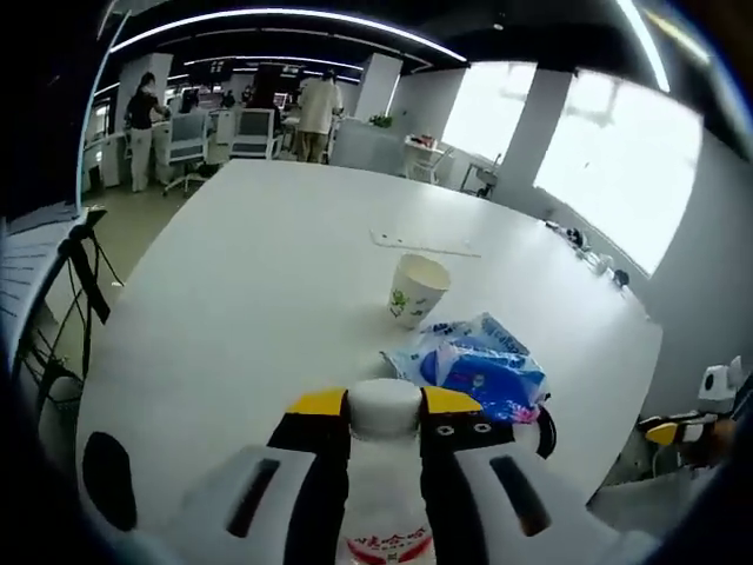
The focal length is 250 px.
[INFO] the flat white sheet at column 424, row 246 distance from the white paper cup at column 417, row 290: 0.276 m.
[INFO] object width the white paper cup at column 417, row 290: 0.060 m.
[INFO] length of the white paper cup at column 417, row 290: 0.099 m.
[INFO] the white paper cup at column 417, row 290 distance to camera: 0.287 m.
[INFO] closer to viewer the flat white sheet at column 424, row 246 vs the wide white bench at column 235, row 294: The wide white bench.
